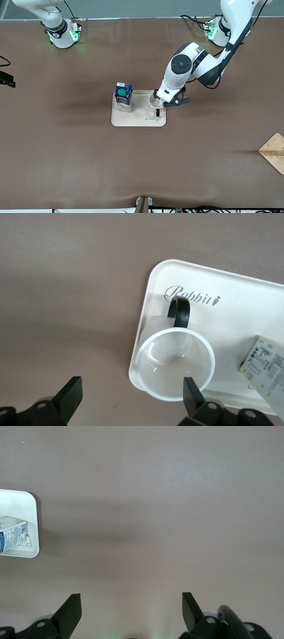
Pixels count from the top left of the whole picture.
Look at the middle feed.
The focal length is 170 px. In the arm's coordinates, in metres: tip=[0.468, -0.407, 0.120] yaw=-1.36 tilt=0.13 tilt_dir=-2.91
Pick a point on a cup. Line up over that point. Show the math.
Cup: pixel (175, 363)
Spot straight below the gripper: (134, 365)
Error right in the picture ~ 0.065 m
Error up in the picture ~ -0.039 m
Picture right, in the arm's axes = (cos(yaw), sin(yaw)) = (cos(-1.36), sin(-1.36)) = (0.209, -0.978)
Picture up, in the arm's axes = (-sin(yaw), cos(yaw)) = (0.978, 0.209)
Move = error right * picture right + error up * picture up = 0.065 * (0.209, -0.978) + (-0.039) * (0.978, 0.209) = (-0.025, -0.072) m
Goal = tip + move = (0.468, -0.407) + (-0.025, -0.072) = (0.443, -0.479) m
Length of the move = sqrt((-0.025)**2 + (-0.072)**2) = 0.076 m
Already lined up (within 0.02 m)? 0.076 >= 0.02, so no
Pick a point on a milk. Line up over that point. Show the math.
Milk: pixel (266, 362)
Spot straight below the gripper: (134, 365)
Error right in the picture ~ 0.191 m
Error up in the picture ~ -0.020 m
Picture right, in the arm's axes = (cos(yaw), sin(yaw)) = (cos(-1.36), sin(-1.36)) = (0.209, -0.978)
Picture up, in the arm's axes = (-sin(yaw), cos(yaw)) = (0.978, 0.209)
Move = error right * picture right + error up * picture up = 0.191 * (0.209, -0.978) + (-0.020) * (0.978, 0.209) = (0.020, -0.191) m
Goal = tip + move = (0.468, -0.407) + (0.020, -0.191) = (0.488, -0.598) m
Length of the move = sqrt(0.020**2 + (-0.191)**2) = 0.192 m
Already lined up (within 0.02 m)? 0.192 >= 0.02, so no
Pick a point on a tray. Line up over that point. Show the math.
Tray: pixel (230, 310)
Spot straight below the gripper: (134, 365)
Error right in the picture ~ 0.152 m
Error up in the picture ~ 0.051 m
Picture right, in the arm's axes = (cos(yaw), sin(yaw)) = (cos(-1.36), sin(-1.36)) = (0.209, -0.978)
Picture up, in the arm's axes = (-sin(yaw), cos(yaw)) = (0.978, 0.209)
Move = error right * picture right + error up * picture up = 0.152 * (0.209, -0.978) + 0.051 * (0.978, 0.209) = (0.082, -0.138) m
Goal = tip + move = (0.468, -0.407) + (0.082, -0.138) = (0.550, -0.545) m
Length of the move = sqrt(0.082**2 + (-0.138)**2) = 0.161 m
Already lined up (within 0.02 m)? 0.161 >= 0.02, so no
